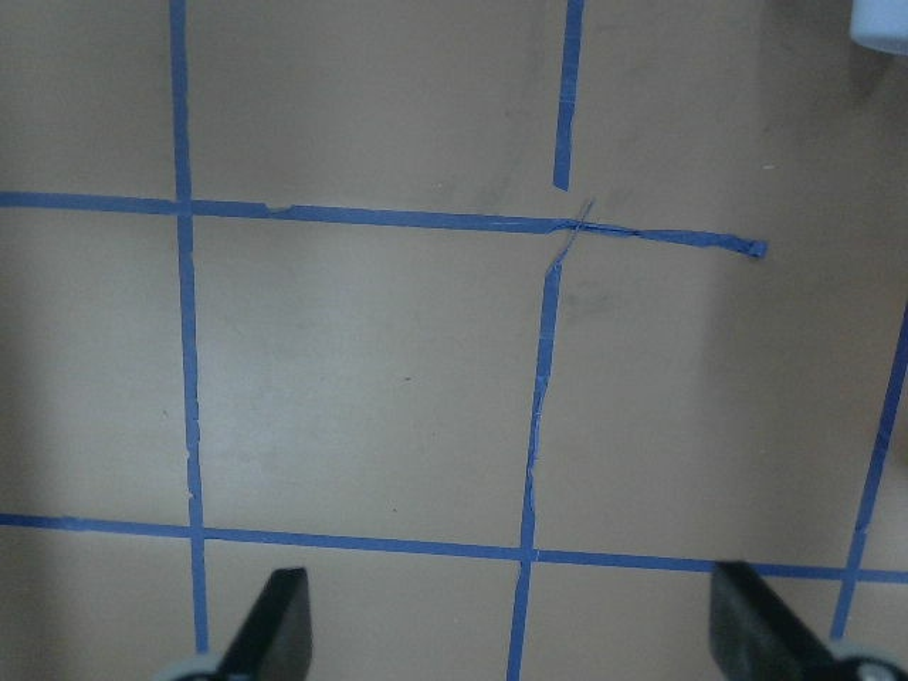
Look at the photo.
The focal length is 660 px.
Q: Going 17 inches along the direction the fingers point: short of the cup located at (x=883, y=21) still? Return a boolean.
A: False
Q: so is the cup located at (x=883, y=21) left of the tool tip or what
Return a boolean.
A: False
